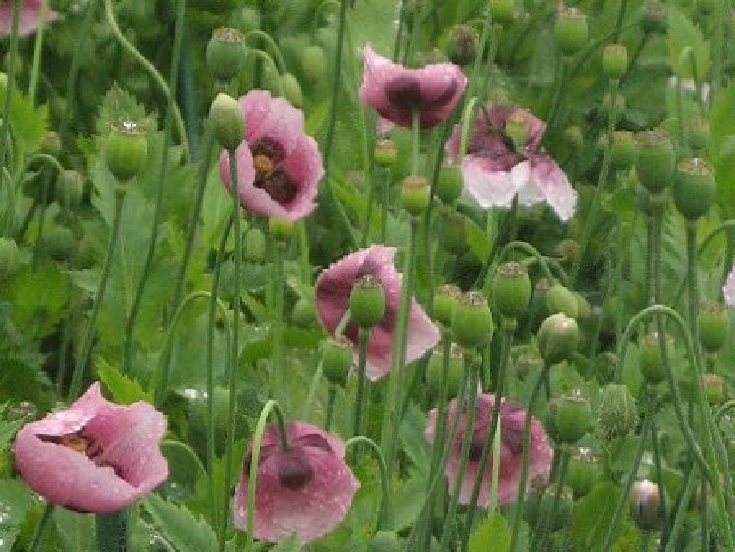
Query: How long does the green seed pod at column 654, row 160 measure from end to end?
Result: roughly 0.04 meters
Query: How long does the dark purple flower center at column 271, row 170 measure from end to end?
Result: roughly 0.05 meters
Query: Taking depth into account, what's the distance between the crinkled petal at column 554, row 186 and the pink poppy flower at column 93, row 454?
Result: roughly 0.57 meters
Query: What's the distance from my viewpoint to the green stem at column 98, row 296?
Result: roughly 1.90 meters
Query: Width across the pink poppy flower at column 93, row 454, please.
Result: roughly 0.08 meters
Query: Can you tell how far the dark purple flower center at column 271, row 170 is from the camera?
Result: roughly 2.01 meters
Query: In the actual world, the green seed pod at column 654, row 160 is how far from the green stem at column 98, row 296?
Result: roughly 0.39 meters
